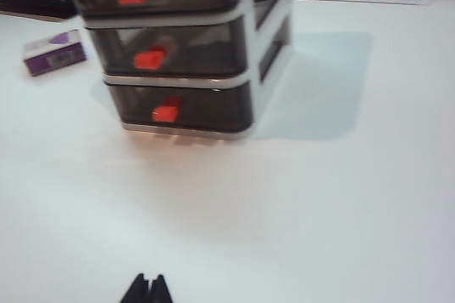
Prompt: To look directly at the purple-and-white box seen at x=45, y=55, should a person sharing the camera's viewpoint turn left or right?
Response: left

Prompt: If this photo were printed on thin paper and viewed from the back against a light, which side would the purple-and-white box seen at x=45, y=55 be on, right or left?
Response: right

